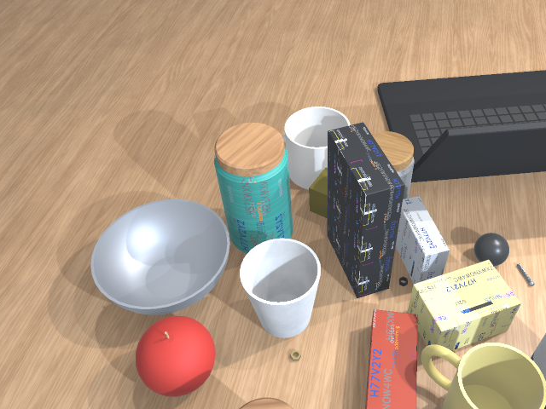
<question>Tell me if the bowl @ <161, 256> is nearer to the camera than 100 cm.</question>
<answer>yes</answer>
<question>I'd like the distance from the camera to the cup @ <281, 282>. In cm, please. Tell me briefly.</question>
<answer>Depth: 61 cm.</answer>
<question>I'd like to know which is nearer the camera: the spot at pixel <381, 345> or the spot at pixel <123, 273>. Tell me briefly.</question>
<answer>The spot at pixel <381, 345>, I think.</answer>
<question>What distance separates the box @ <420, 242> from the camera? In cm, please. Answer in a sentence.</question>
<answer>I'd estimate 57 cm.</answer>
<question>The spot at pixel <340, 229> — depth? In cm, please. Answer in a sentence.</question>
<answer>It's about 60 cm away.</answer>
<question>i need the depth for the spot at pixel <441, 64>
In cm, please. Tell me briefly.</question>
<answer>Looks like 92 cm.</answer>
<question>Camera-to-spot at pixel <155, 40> range? In cm, please. Tell me briefly.</question>
<answer>Somewhere near 103 cm.</answer>
